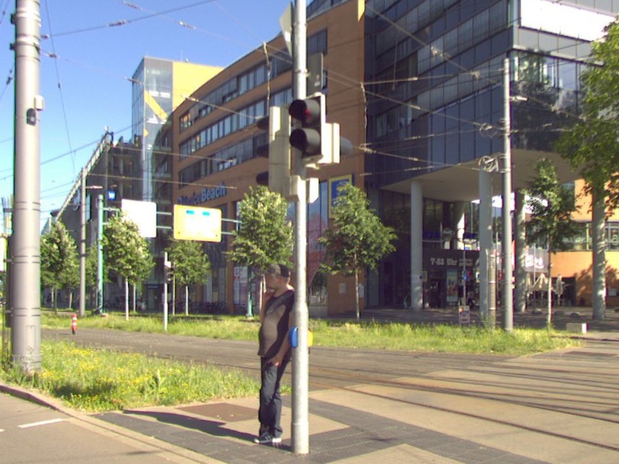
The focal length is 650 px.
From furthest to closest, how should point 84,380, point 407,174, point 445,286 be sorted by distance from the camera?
point 445,286, point 407,174, point 84,380

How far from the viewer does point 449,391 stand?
37.1ft

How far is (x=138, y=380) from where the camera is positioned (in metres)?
11.4

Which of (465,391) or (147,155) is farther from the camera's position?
(147,155)

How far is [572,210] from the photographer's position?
29917 mm

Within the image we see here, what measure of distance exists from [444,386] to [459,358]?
235 inches

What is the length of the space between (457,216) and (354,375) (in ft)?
154

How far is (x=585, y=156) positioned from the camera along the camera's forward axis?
106ft

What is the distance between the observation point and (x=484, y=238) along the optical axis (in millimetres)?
41111

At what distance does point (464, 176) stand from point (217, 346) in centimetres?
2841

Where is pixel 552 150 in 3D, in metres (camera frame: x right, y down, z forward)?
(11.97, -3.85, 33.14)

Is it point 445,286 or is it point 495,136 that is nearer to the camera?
point 495,136

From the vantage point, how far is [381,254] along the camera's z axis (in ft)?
130

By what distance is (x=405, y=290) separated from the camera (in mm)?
51807

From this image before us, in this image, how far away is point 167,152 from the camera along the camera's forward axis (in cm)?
7916

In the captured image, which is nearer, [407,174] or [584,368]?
[584,368]

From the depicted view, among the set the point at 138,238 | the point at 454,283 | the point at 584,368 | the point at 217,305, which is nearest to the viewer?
the point at 584,368

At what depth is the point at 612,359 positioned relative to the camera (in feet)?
56.8

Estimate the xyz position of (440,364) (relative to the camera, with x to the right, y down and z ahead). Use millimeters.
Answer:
(3295, 3258, 16450)

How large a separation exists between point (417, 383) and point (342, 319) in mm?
34773

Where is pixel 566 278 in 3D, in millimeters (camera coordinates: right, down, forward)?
(27945, 5007, 72381)

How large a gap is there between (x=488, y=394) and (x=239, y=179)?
51444 millimetres

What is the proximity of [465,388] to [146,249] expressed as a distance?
27.2m
